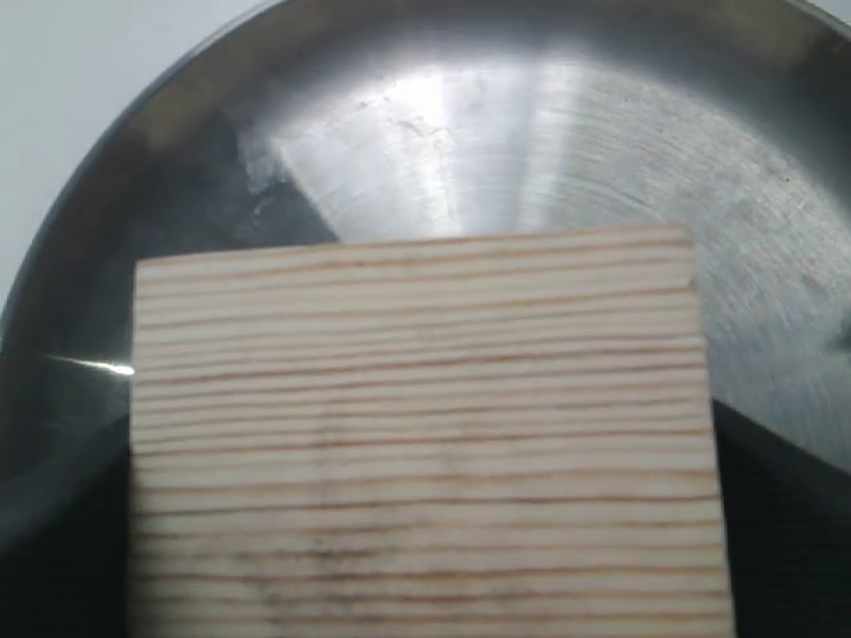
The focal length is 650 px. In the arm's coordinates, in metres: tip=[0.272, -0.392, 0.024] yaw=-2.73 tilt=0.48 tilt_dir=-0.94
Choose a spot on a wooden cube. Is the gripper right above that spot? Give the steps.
Wooden cube: pixel (426, 440)
Going straight down, the gripper lands at: (432, 463)
Error right in the image: about 0.004 m
Error up in the image: about 0.008 m
Image right, in the arm's axes = (cos(yaw), sin(yaw)) = (cos(-2.73), sin(-2.73)) = (-0.916, -0.400)
Image up, in the arm's axes = (-sin(yaw), cos(yaw)) = (0.400, -0.916)
Move = error right * image right + error up * image up = 0.004 * (-0.916, -0.400) + 0.008 * (0.400, -0.916) = (0.000, -0.009) m
Goal = tip + move = (0.272, -0.392) + (0.000, -0.009) = (0.272, -0.401) m
Length of the move = sqrt(0.000^2 + (-0.009)^2) = 0.009 m
Lined up (within 0.02 m)? 0.009 < 0.02, so yes
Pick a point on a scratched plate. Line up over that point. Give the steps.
Scratched plate: pixel (532, 133)
Going straight down, the gripper lands at: (432, 463)
Error right in the image: about 0.022 m
Error up in the image: about 0.079 m
Image right, in the arm's axes = (cos(yaw), sin(yaw)) = (cos(-2.73), sin(-2.73)) = (-0.916, -0.400)
Image up, in the arm's axes = (-sin(yaw), cos(yaw)) = (0.400, -0.916)
Move = error right * image right + error up * image up = 0.022 * (-0.916, -0.400) + 0.079 * (0.400, -0.916) = (0.011, -0.081) m
Goal = tip + move = (0.272, -0.392) + (0.011, -0.081) = (0.283, -0.473) m
Length of the move = sqrt(0.011^2 + (-0.081)^2) = 0.082 m
Already lined up (within 0.02 m)? 0.082 >= 0.02, so no
